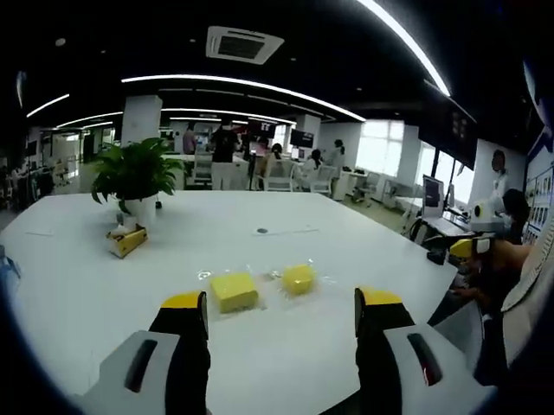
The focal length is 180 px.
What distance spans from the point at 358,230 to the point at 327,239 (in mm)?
227

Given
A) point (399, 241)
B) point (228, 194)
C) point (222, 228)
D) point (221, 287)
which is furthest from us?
point (228, 194)

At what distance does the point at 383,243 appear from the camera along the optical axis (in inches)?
27.90

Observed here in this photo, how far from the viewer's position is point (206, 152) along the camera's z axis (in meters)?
3.005

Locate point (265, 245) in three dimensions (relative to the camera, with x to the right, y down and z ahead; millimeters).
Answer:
(-49, 124, 595)

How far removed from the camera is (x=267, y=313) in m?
0.327

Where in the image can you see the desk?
[363,259]

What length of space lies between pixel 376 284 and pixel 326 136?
280.01 inches

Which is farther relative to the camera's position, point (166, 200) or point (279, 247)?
point (166, 200)

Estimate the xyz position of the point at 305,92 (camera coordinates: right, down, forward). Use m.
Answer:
(0.648, -2.888, 3.949)

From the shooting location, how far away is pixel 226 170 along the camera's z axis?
2910mm

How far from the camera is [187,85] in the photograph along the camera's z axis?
147.74 inches

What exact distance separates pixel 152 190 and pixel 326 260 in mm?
612

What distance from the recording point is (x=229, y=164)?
2.900 meters

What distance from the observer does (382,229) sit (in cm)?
87.4

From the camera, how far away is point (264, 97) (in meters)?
4.944

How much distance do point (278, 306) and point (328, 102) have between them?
517.2 cm

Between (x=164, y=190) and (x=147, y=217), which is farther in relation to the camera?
(x=164, y=190)
